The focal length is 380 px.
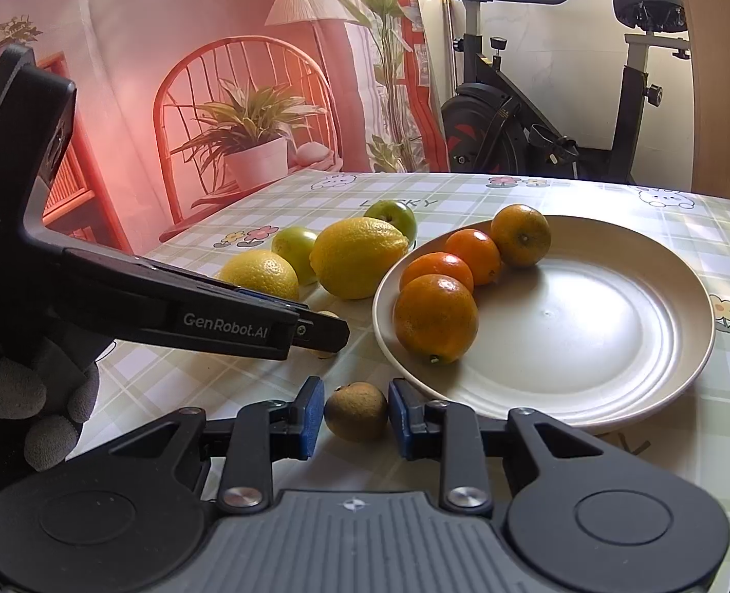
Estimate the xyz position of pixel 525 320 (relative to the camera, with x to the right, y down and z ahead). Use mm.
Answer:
(94, 14, 211)

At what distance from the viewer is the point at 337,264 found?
0.244m

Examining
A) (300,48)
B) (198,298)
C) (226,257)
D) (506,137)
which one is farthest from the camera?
(506,137)

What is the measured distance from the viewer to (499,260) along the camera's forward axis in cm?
23.5

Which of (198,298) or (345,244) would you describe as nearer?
(198,298)

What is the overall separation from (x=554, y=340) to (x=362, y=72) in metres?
0.878

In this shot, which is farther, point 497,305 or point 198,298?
point 497,305

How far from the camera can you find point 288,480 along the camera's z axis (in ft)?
0.498

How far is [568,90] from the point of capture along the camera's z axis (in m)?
1.036

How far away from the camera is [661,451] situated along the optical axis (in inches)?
4.57

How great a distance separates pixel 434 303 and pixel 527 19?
1.376 metres

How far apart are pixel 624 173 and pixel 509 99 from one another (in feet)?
1.367

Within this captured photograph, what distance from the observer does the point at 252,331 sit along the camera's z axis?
13.4cm

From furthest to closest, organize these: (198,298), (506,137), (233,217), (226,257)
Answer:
1. (506,137)
2. (233,217)
3. (226,257)
4. (198,298)

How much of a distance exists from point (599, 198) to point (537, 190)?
0.073 metres

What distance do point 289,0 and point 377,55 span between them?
0.300m

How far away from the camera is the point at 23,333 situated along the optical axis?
0.275 feet

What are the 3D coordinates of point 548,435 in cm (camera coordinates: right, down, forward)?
(4.2, 3.2, 7.6)

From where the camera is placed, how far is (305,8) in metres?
0.673

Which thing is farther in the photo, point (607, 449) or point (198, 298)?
point (198, 298)

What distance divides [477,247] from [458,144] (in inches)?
45.14

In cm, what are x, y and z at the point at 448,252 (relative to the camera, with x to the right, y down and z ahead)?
(5.3, -2.8, 24.1)

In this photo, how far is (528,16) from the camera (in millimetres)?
984
